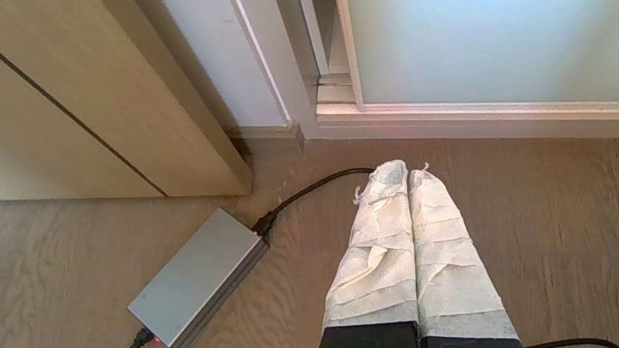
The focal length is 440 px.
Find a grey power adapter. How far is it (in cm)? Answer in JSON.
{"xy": [204, 271], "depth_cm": 68.2}
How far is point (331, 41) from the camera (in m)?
0.838
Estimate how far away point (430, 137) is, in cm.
81.9
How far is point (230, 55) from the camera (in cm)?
60.9
